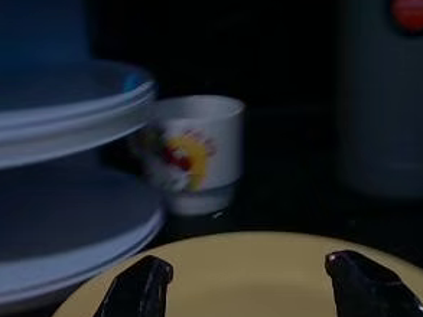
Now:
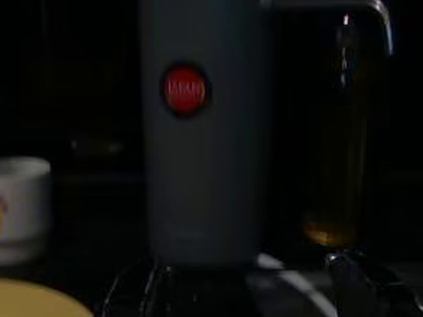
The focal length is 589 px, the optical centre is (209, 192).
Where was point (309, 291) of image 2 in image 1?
out of view
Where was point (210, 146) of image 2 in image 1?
out of view
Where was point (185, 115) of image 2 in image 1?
[415, 35]
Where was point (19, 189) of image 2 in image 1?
[225, 130]
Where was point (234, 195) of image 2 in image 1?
out of view
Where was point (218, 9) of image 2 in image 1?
out of view
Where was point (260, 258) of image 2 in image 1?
out of view
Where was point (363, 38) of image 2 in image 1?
out of view
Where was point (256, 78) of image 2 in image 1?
out of view
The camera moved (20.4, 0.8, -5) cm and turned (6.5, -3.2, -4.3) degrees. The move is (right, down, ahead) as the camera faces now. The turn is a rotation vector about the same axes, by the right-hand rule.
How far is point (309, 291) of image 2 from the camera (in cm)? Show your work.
In image 1: out of view, so can't triangulate
Depth by eye ≈ 55.0 cm
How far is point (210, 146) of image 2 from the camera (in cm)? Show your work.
In image 1: out of view, so can't triangulate
Depth by eye ≈ 49.4 cm
